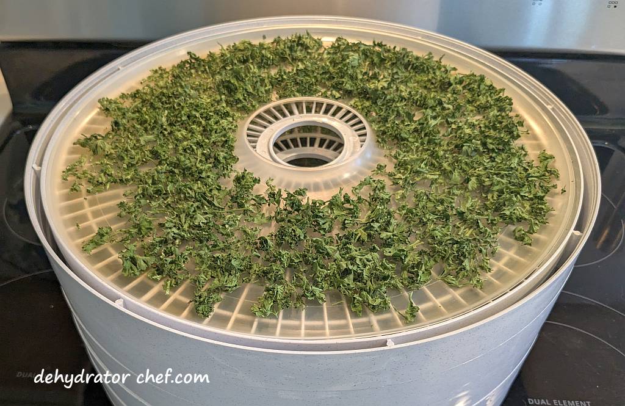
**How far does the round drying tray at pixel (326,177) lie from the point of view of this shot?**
About 50.2 cm

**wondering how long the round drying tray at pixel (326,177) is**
About 33.2 cm

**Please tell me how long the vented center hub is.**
About 8.5 cm

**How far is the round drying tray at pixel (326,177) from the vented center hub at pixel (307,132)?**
About 7.4 cm

